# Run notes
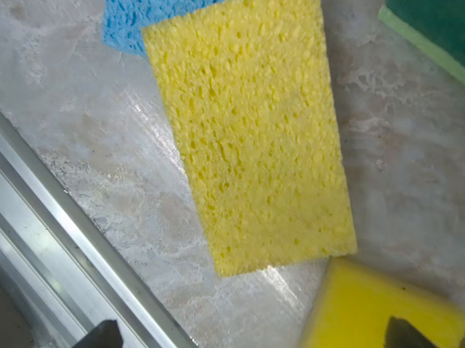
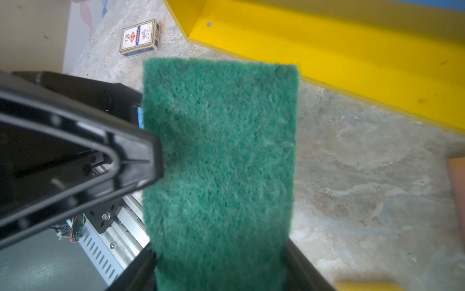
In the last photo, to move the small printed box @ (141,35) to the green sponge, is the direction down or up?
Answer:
down
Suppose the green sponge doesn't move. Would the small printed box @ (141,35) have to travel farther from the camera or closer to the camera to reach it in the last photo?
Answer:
closer
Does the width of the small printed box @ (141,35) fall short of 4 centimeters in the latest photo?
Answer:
no
